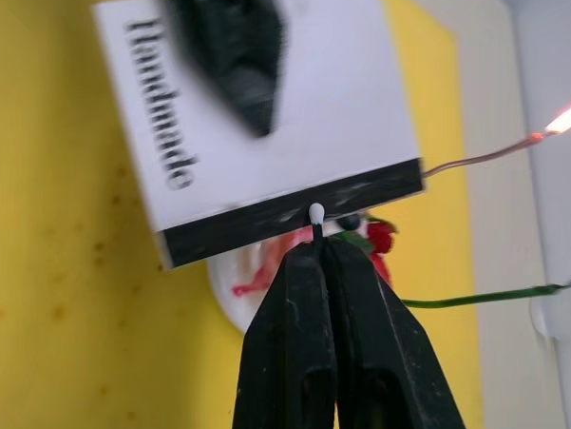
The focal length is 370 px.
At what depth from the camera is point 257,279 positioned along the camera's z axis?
0.784 feet

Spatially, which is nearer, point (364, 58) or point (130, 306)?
point (364, 58)

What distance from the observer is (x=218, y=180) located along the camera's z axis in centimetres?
12.3

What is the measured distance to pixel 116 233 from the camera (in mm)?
207

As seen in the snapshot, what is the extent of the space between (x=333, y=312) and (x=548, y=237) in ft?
2.393

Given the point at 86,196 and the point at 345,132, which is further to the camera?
the point at 86,196

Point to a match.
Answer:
(317,218)

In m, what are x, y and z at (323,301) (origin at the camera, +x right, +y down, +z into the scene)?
(0.007, 0.016, 0.071)

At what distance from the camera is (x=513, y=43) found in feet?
2.294

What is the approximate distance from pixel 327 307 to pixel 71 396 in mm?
177

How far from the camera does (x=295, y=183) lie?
0.128 metres

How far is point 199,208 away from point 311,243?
1.77 inches

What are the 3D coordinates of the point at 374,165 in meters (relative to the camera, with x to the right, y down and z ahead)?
(0.033, -0.018, 0.136)

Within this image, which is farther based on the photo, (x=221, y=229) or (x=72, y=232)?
(x=72, y=232)

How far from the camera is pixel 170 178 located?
0.120m

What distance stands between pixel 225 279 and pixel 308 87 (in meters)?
0.147

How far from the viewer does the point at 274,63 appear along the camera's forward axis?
0.384 ft

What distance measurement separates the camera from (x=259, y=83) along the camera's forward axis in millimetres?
116
